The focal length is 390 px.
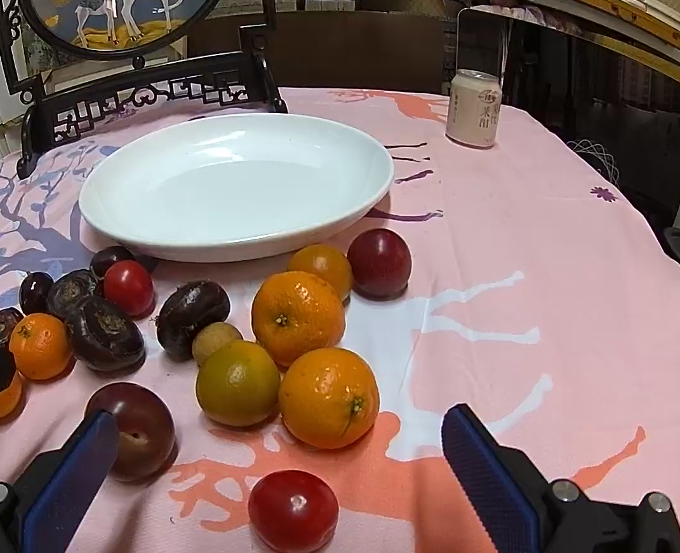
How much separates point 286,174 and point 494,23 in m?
0.974

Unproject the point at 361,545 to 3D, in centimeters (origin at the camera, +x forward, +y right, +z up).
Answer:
(11.8, 1.1, -9.7)

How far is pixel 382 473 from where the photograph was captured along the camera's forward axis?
142 mm

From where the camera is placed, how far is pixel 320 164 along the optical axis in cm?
35.4

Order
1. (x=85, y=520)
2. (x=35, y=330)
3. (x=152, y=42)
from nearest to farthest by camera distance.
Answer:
(x=85, y=520) < (x=35, y=330) < (x=152, y=42)

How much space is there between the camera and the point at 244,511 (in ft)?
0.410

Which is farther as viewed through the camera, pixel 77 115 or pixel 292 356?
pixel 77 115

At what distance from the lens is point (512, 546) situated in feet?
0.211

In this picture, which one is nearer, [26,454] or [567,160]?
[26,454]

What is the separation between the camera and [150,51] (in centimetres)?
43.1

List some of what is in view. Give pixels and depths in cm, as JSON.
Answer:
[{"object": "empty white plate", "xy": [237, 186], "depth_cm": 31.9}, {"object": "dark plum", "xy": [134, 438], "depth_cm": 12.0}, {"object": "pale drink can", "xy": [475, 108], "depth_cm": 40.9}, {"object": "red cherry tomato", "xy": [294, 511], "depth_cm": 10.8}]

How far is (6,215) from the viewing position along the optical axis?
30.7 cm

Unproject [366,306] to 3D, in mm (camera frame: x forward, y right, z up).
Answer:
(218, 15, -17)

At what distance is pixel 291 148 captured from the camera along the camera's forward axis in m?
0.376

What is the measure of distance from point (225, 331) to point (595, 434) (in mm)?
190

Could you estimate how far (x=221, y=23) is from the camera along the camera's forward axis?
102.1cm

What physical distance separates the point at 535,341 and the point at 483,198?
0.546ft

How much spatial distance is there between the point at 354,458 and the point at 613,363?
16.3 cm
